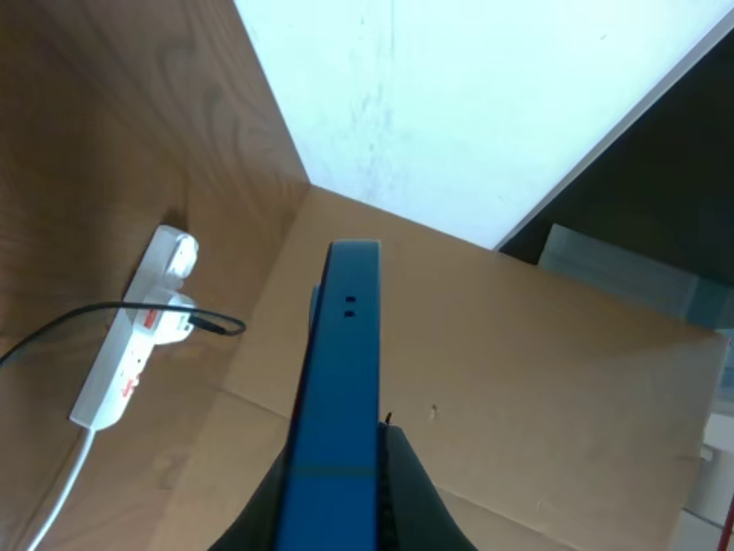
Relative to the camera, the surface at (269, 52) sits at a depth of 0.53 metres.
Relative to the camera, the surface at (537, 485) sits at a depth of 0.80 metres.
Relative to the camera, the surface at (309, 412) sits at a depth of 0.08 metres.
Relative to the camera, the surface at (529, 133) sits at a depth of 0.48 metres.
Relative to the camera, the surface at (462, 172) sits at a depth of 0.63 metres.
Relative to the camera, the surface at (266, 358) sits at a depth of 0.87 metres.
